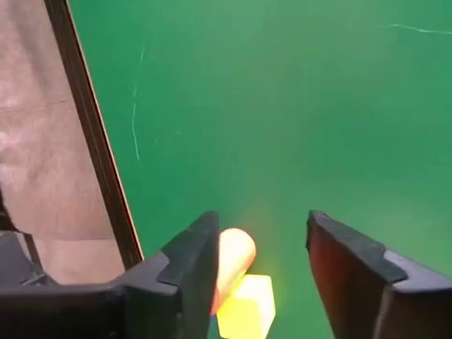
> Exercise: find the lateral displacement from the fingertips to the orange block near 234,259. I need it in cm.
Maybe 1.3 cm left.
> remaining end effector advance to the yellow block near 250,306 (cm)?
The yellow block near 250,306: 5.2 cm.
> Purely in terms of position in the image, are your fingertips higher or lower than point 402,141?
In the image, the fingertips appear lower than point 402,141.
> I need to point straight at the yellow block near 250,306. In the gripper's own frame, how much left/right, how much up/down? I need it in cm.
Move the gripper 0.4 cm left and 8.8 cm down.
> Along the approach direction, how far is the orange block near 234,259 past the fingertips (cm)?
Approximately 6.2 cm.
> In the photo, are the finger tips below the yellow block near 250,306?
No.
